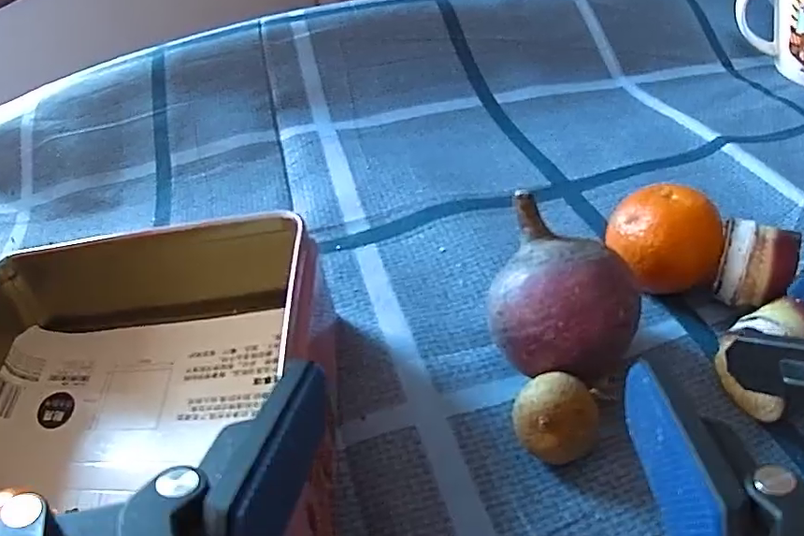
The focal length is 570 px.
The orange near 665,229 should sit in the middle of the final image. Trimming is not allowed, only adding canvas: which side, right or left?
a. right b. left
a. right
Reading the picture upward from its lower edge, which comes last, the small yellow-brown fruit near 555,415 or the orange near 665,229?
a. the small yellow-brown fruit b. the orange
b. the orange
